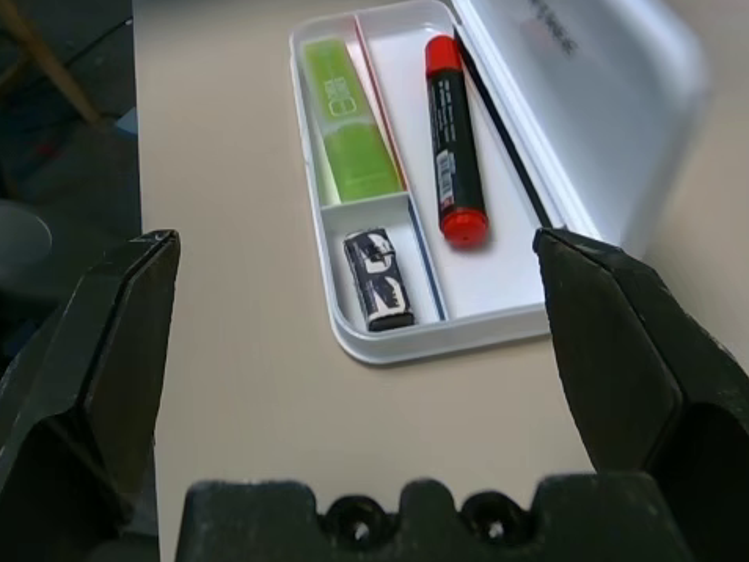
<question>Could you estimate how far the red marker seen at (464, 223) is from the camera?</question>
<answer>9.1 in.</answer>
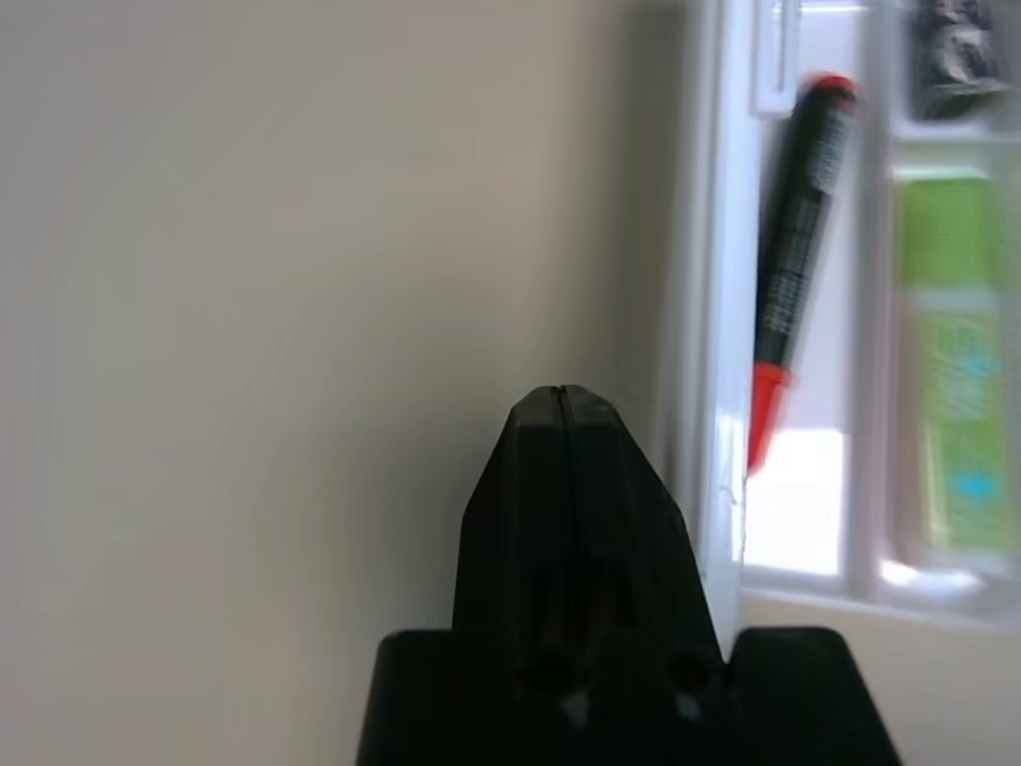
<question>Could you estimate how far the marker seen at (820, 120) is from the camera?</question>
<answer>7.7 in.</answer>
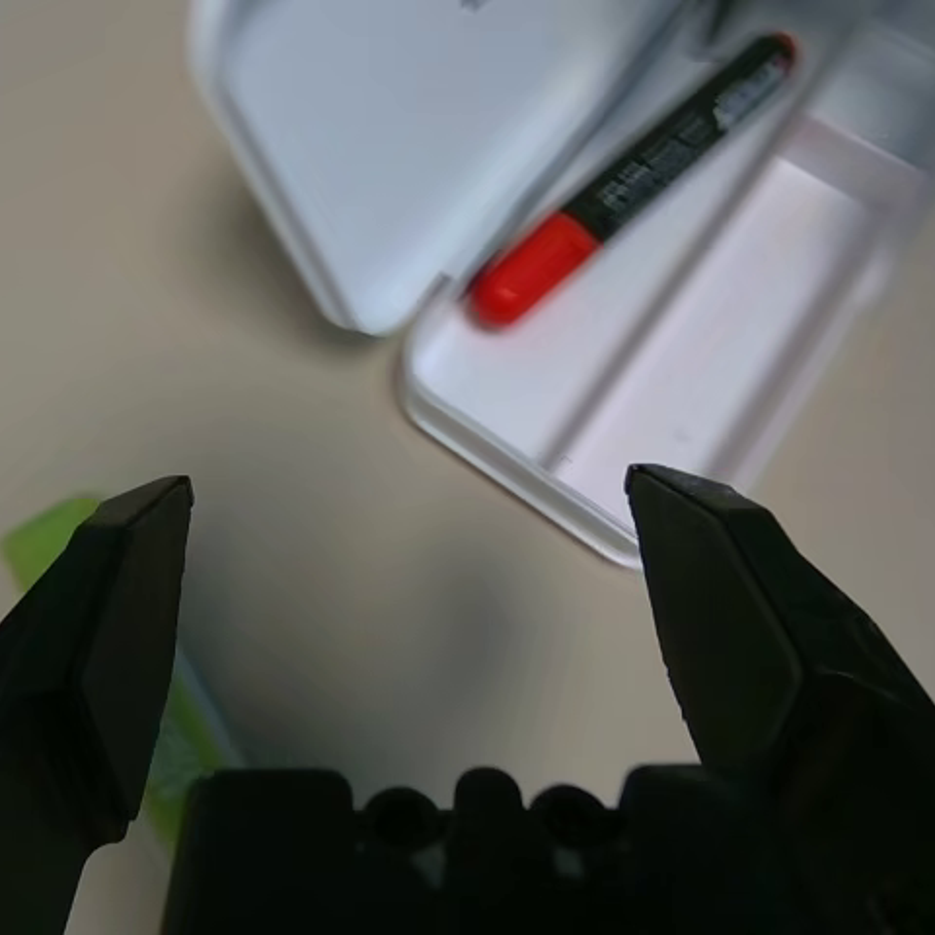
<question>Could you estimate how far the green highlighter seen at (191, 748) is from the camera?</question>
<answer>6.5 in.</answer>
